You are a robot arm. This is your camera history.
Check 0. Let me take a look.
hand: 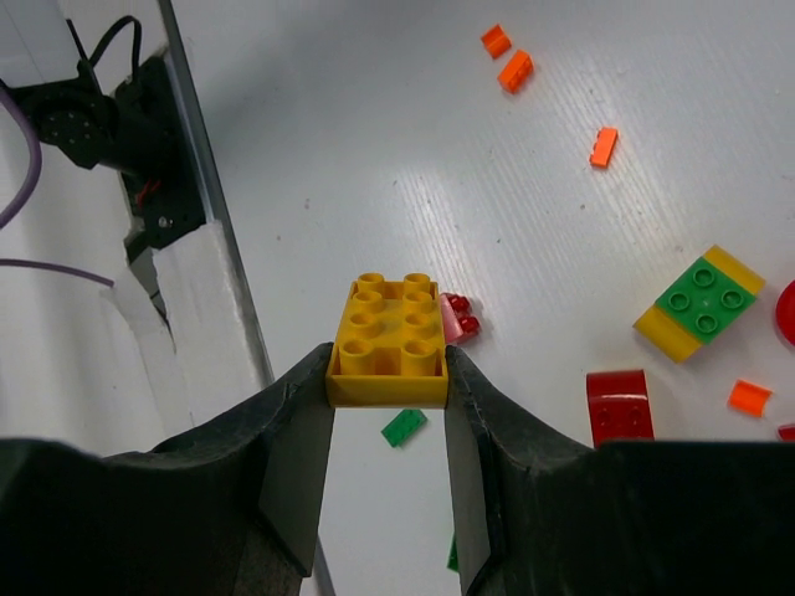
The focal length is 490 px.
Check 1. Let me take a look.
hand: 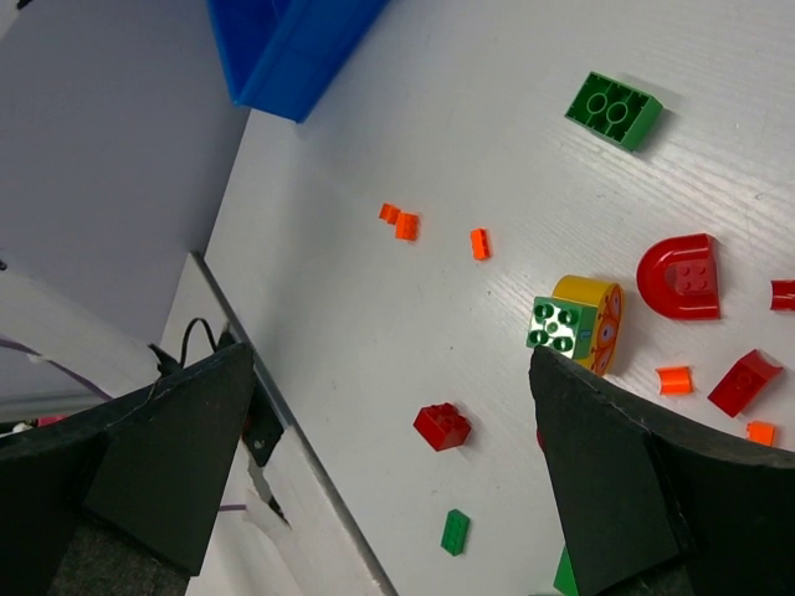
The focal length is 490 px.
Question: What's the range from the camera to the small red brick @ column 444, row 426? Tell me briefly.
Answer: About 379 millimeters.

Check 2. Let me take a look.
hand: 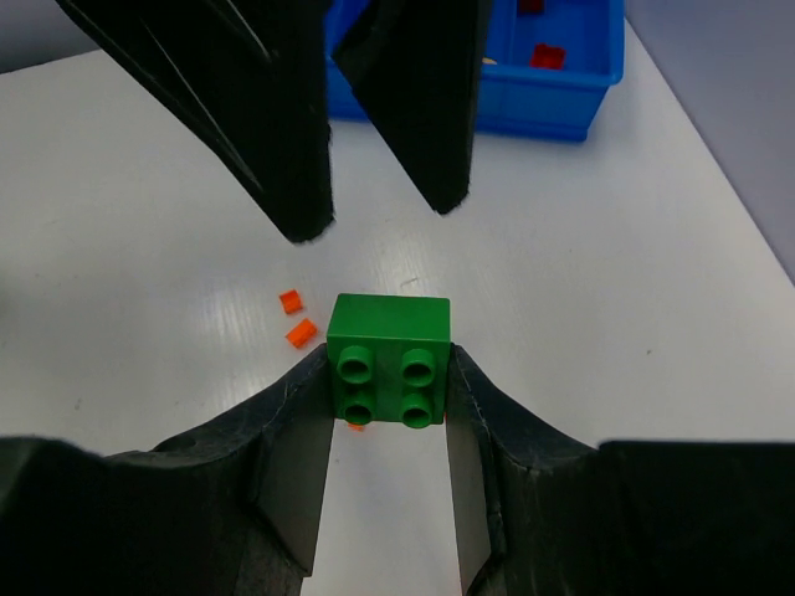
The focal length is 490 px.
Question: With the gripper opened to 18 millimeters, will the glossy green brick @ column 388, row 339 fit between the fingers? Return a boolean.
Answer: false

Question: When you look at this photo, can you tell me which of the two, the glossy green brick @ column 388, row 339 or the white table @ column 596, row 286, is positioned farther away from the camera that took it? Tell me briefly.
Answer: Farther: the white table

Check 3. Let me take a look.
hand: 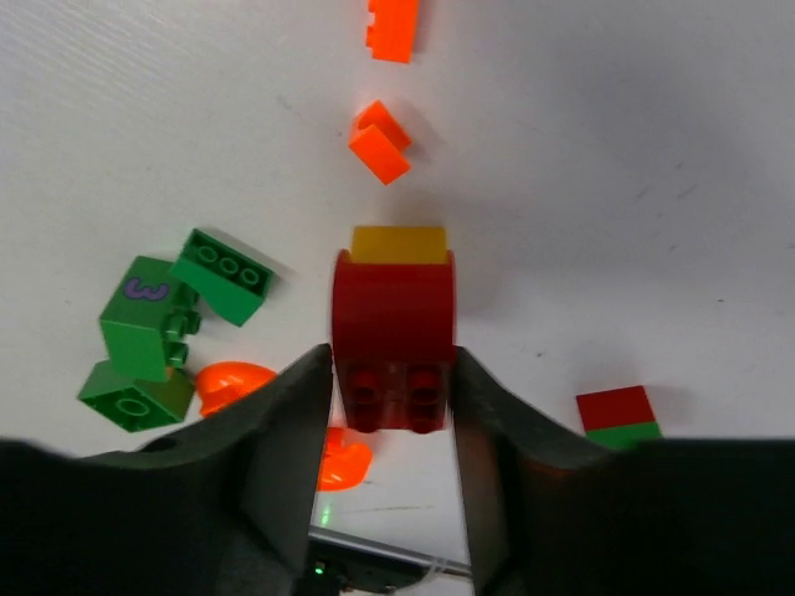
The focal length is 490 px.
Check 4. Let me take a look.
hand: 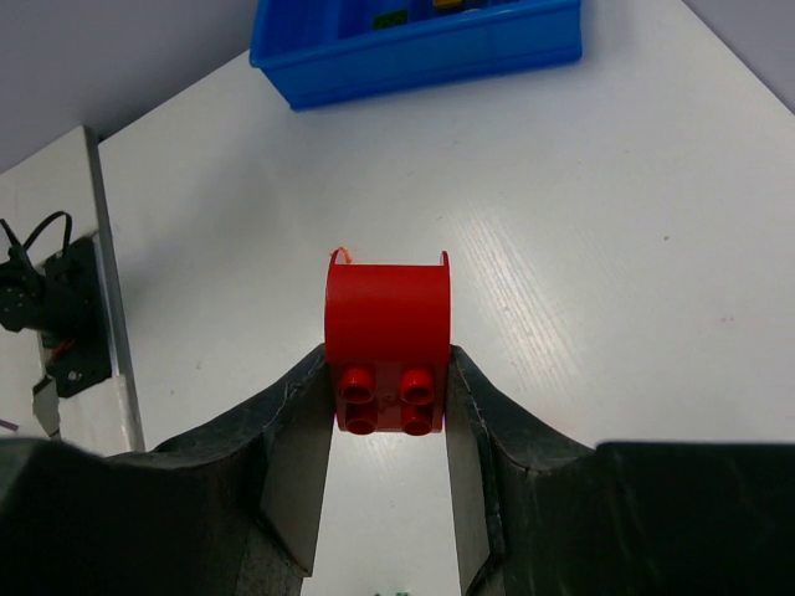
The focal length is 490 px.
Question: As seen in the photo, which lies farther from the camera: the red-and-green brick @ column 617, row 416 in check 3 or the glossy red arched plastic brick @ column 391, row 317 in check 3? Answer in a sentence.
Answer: I think the red-and-green brick.

